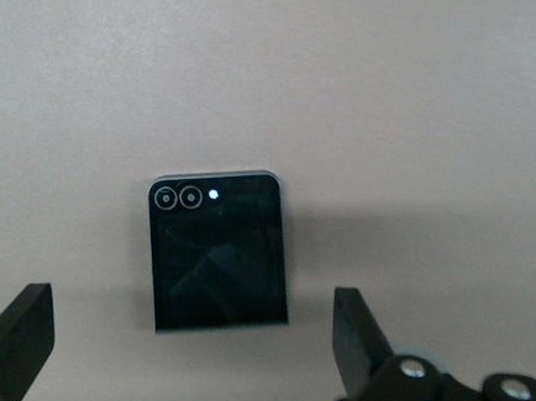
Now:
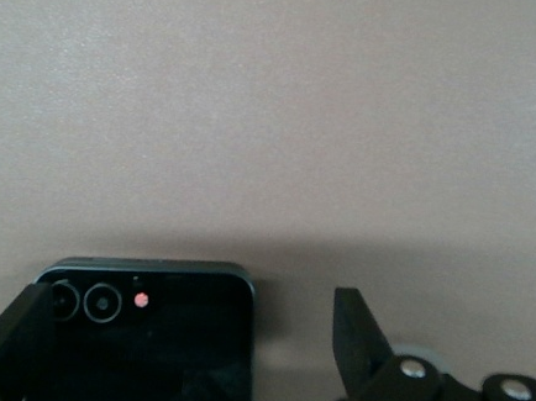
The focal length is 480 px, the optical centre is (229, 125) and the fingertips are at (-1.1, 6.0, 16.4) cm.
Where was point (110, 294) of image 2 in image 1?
[195, 191]
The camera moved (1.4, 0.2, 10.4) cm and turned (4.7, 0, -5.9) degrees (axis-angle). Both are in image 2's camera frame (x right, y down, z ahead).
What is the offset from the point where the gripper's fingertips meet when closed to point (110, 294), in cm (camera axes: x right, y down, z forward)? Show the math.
In image 1: (195, 191)
Lens distortion: small
With the camera's turn undone = (195, 191) rotated by (-4.7, 0, 5.9) degrees = (186, 228)
Parallax in x = 186 − 110 = 76 px
Pixels from centre = 186 − 229 = -43 px
Depth = (focal length × move right − pixels from centre × move ahead) / parallax = (480 × 1.4 − (-43) × 10.4) / 76 = (672 − (-447.2)) / 76 = 1119.2 / 76 = 14.7 cm
Right of the camera = (x − centre x) × depth / focal length = (110 − 229) × 14.7 / 480 = -3.6 cm
Down from the camera = (y − centre y) × depth / focal length = (294 − 125) × 14.7 / 480 = 5.2 cm
From the fingertips = (right, down, depth) − fingertips = (-3.6, 5.2, 14.7) − (-1.1, 6.0, 16.4) = (-2.5, -0.8, -1.7) cm
Is that point where the fingertips would close? maybe
